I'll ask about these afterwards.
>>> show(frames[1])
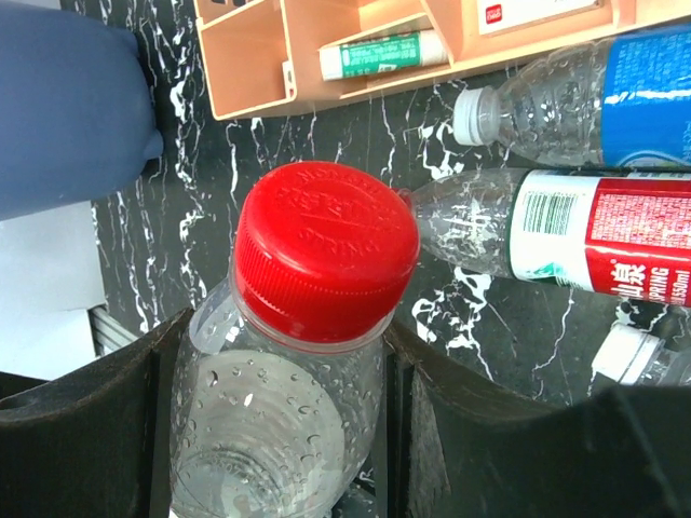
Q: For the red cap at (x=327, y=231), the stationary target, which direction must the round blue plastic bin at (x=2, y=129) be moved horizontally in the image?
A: right
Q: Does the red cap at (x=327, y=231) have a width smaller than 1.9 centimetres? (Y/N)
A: N
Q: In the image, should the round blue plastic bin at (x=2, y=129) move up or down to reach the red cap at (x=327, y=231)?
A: down
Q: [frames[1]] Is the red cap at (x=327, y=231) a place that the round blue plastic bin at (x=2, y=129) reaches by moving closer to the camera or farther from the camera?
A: closer
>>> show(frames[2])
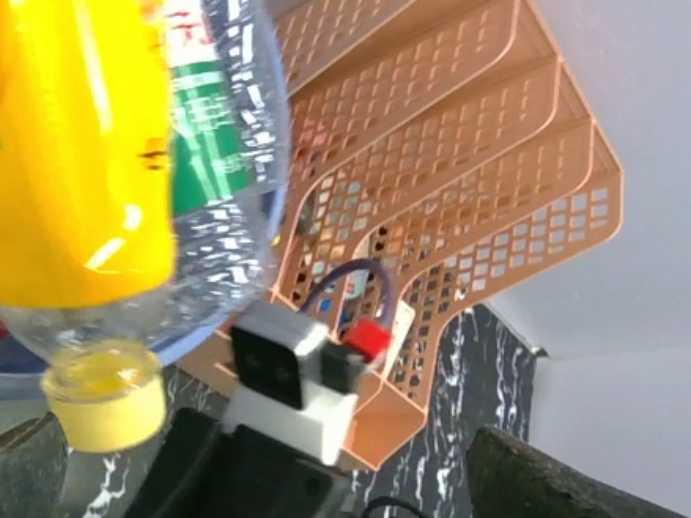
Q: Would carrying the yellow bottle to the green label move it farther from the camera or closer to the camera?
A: farther
